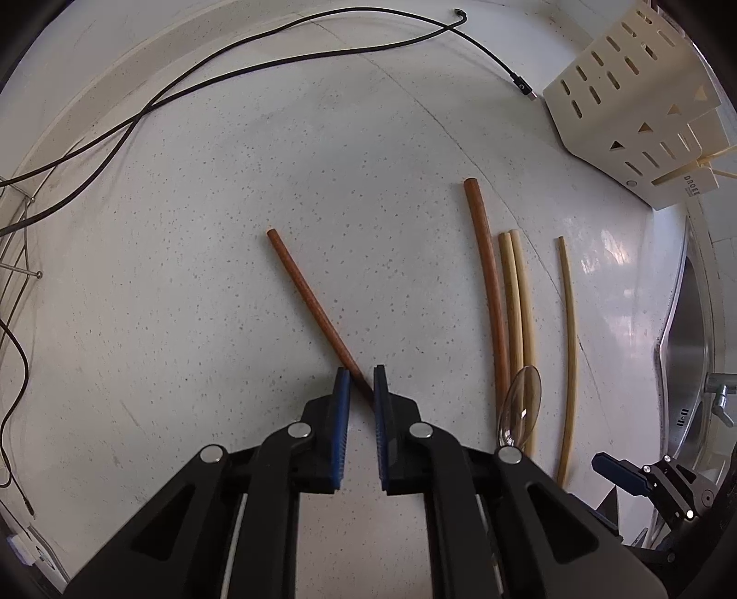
> Along the viewing direction, how far away is point (327, 228)? (in millimetres) Roughly is fine.
130
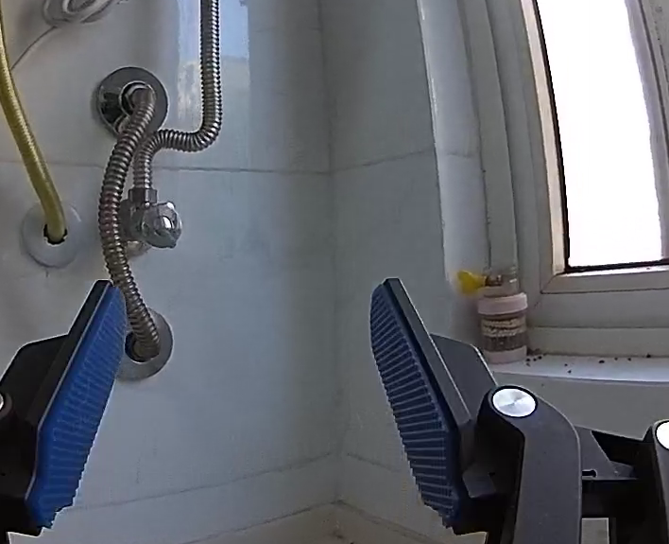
> Along the viewing direction, how far away is point (546, 308)? (in millimetres) Roughly is fine.
500
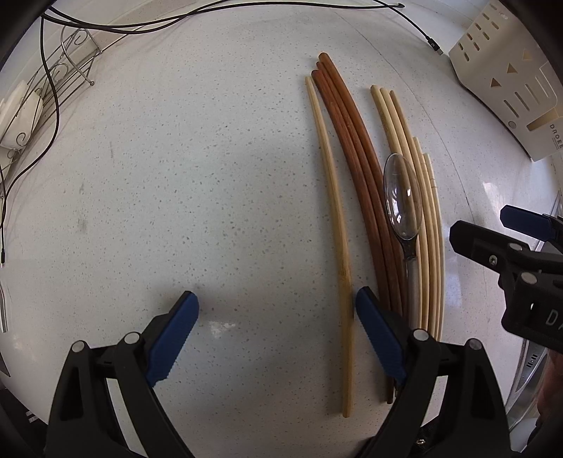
> Along the viewing direction, how far away is point (314, 420)? (in millimetres) Roughly is fine.
112
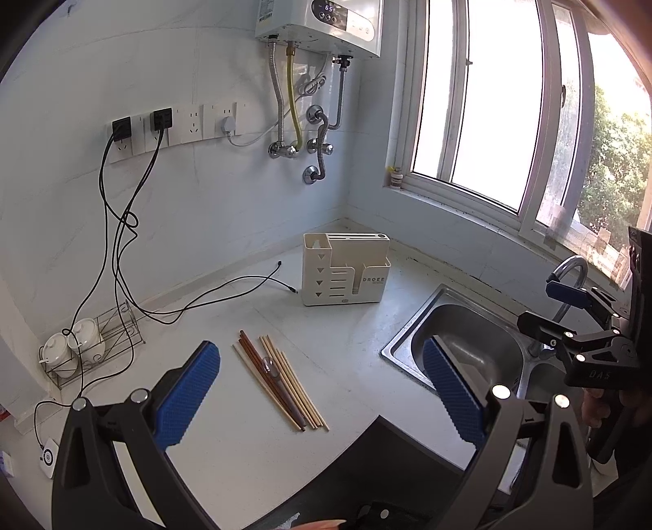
> Along the viewing direction, how far away is point (394, 328)? (in millimetres) Roughly is fine.
593
